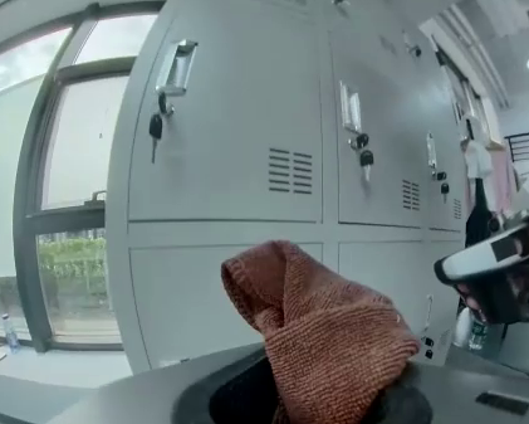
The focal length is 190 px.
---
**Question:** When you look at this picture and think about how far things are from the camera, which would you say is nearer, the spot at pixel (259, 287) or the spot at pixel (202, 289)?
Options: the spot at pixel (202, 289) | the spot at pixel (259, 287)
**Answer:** the spot at pixel (259, 287)

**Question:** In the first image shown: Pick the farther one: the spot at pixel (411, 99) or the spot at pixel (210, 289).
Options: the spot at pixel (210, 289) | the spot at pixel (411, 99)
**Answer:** the spot at pixel (411, 99)

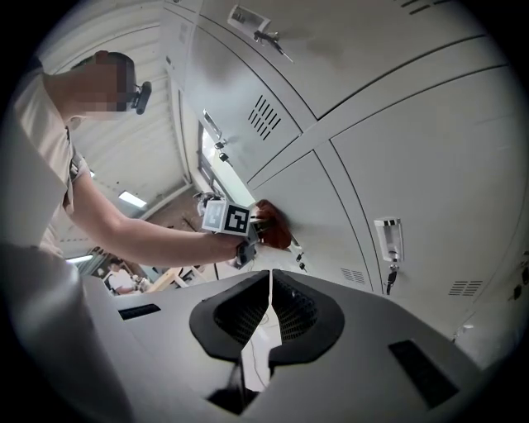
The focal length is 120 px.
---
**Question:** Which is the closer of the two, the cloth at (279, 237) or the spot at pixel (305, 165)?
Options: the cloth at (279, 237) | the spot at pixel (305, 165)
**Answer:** the spot at pixel (305, 165)

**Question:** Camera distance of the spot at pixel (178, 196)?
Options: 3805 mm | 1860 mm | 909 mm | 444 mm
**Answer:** 3805 mm

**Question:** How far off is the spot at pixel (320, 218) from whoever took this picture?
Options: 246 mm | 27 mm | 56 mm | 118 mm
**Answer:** 246 mm

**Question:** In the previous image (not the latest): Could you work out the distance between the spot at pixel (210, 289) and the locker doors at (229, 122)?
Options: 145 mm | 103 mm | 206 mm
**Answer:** 206 mm

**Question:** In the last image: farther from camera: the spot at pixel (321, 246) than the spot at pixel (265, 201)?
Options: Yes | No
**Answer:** No

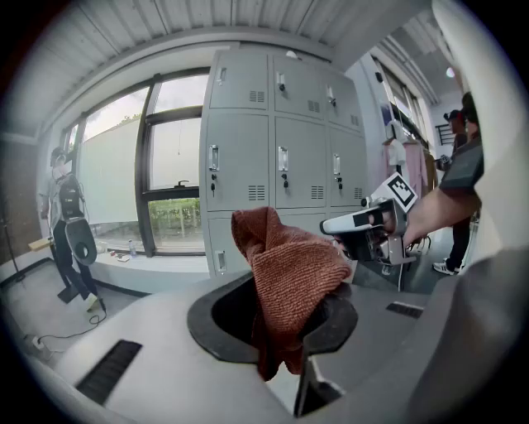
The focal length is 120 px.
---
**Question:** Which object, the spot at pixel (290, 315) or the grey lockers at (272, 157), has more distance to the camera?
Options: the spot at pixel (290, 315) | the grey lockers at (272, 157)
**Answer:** the grey lockers at (272, 157)

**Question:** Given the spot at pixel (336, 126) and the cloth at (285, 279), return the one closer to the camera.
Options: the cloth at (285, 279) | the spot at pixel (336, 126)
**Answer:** the cloth at (285, 279)

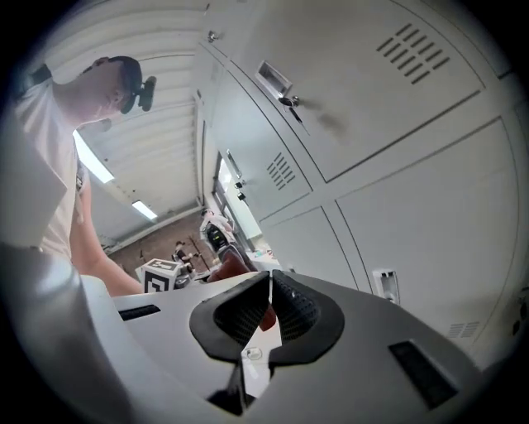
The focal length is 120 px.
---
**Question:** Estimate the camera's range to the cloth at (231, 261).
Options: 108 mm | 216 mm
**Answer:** 216 mm

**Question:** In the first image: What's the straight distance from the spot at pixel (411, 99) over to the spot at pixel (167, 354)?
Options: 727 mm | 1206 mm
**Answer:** 727 mm

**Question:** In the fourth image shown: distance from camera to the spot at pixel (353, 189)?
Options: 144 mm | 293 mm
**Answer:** 144 mm

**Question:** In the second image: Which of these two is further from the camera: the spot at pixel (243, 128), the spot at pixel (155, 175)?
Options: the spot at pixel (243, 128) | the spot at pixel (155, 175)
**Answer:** the spot at pixel (155, 175)

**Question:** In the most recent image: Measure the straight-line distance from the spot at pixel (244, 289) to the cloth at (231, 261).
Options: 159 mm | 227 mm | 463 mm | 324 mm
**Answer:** 159 mm

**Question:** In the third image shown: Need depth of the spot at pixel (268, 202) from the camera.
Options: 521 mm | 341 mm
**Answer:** 521 mm

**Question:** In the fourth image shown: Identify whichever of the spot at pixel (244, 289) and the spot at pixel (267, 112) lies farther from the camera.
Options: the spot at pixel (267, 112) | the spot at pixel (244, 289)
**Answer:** the spot at pixel (267, 112)

